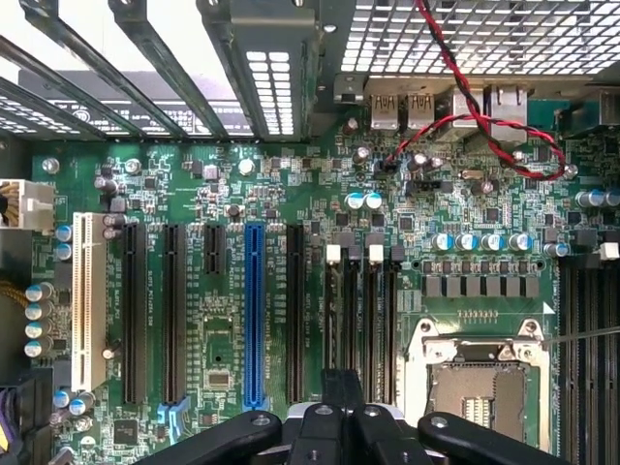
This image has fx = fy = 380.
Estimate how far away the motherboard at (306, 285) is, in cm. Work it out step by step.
Physical size ≈ 26.8 cm
Opposite edges: (41, 293), (559, 279)
Size in the image = √((559 − 41)² + (293 − 279)²) = 518 px
Depth = focal length × physical size / size in the image = 380 × 26.8 / 518 = 19.7 cm
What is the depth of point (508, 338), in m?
0.20
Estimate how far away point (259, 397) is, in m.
0.19
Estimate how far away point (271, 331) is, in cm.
19.8
